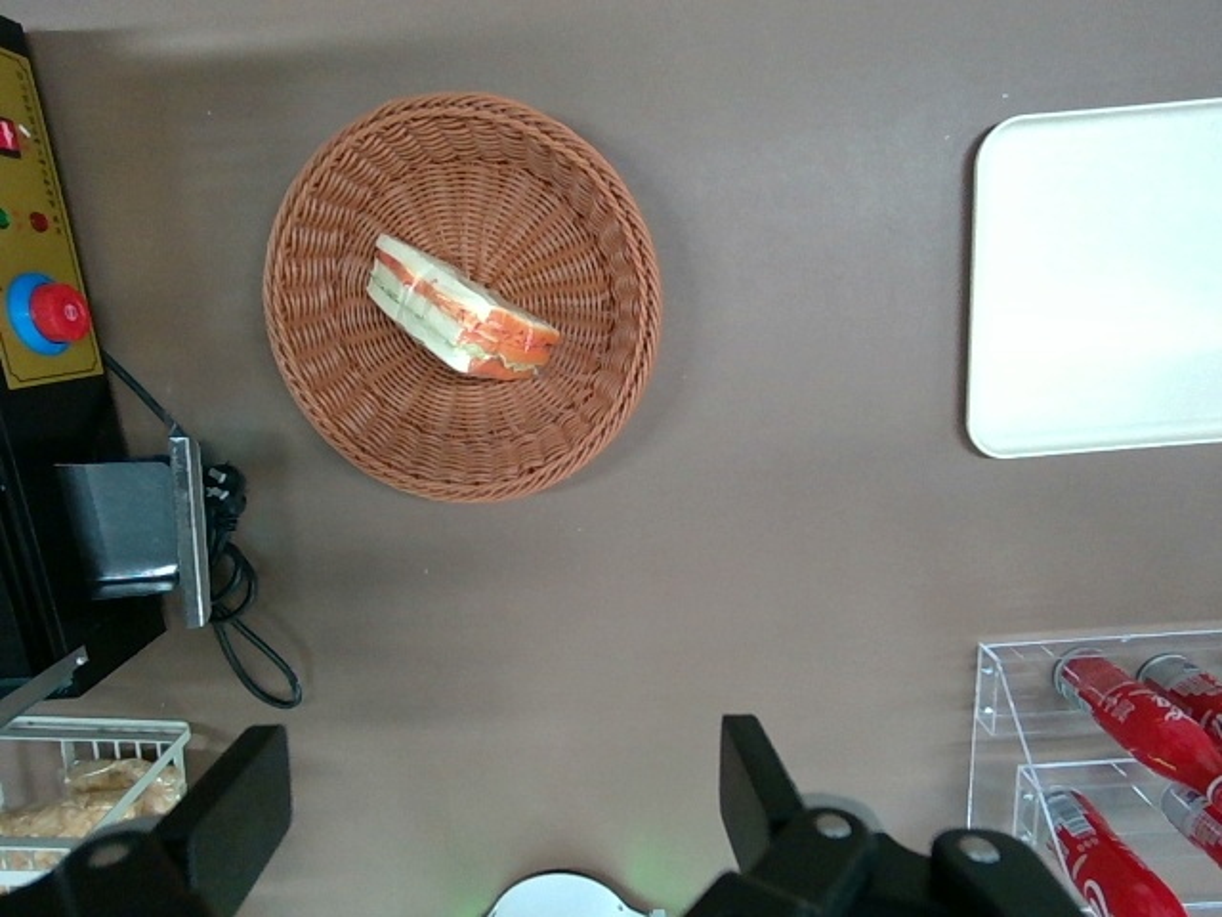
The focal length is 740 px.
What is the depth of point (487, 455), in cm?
59.9
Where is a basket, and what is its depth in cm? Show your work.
Position in the image: (478, 180)
Opposite edges: (462, 96), (462, 501)
Size in pixels = 501 - 96 = 405 px
Actual size ≈ 29.5 cm
Depth = focal length × actual size / size in pixels = 740 × 29.5 / 405 = 53.9 cm
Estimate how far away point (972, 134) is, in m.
0.562
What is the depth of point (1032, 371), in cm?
60.4
